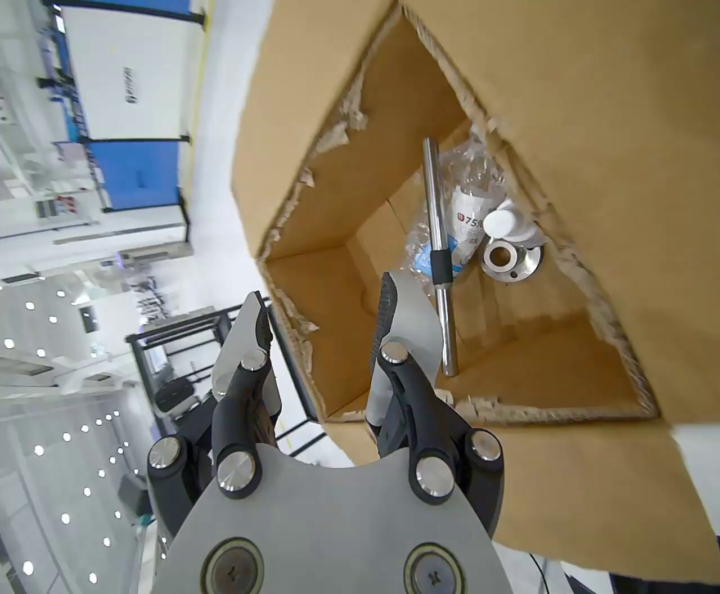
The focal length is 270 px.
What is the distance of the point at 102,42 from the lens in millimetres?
2025

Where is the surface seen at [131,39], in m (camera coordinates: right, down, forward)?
(-1.713, -2.144, 2.090)

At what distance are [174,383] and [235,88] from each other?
2414mm

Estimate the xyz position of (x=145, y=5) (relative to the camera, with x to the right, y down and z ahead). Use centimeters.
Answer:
(-147.4, -224.6, 189.2)

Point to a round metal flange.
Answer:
(510, 256)

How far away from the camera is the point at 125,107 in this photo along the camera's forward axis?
2.67 m

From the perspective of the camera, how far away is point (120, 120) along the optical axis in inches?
109.95

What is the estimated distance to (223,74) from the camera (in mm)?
2128

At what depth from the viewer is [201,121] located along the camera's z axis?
113.34 inches

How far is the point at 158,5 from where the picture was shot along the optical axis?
1.92 metres

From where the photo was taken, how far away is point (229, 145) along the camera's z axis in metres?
2.47

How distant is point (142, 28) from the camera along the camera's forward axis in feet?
6.70
